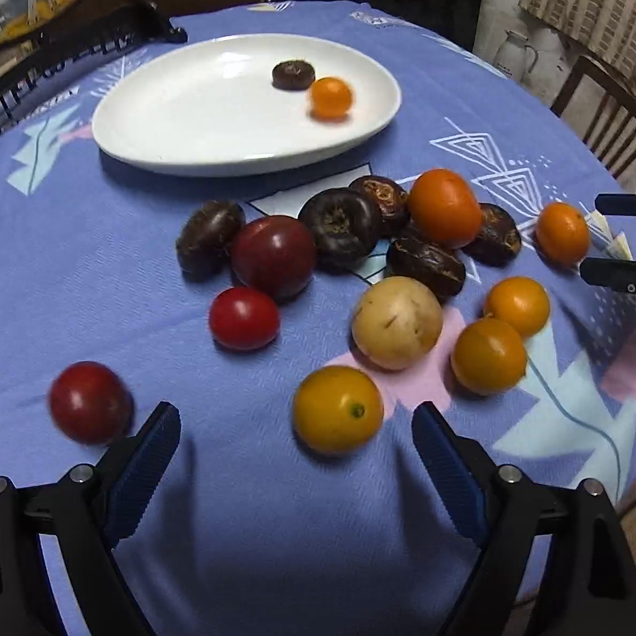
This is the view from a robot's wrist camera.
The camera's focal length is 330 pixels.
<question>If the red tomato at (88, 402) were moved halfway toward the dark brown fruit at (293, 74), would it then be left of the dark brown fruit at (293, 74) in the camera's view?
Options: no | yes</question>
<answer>yes</answer>
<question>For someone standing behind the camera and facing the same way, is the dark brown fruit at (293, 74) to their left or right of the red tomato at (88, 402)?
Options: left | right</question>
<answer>right</answer>
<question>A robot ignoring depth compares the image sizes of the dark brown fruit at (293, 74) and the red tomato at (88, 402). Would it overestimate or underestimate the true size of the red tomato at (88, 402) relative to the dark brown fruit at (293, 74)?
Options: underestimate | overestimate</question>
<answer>overestimate</answer>
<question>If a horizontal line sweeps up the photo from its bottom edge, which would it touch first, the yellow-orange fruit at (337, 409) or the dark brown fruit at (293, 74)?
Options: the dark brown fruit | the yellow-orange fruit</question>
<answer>the yellow-orange fruit</answer>
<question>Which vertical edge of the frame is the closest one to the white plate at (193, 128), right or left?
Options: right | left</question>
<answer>left</answer>
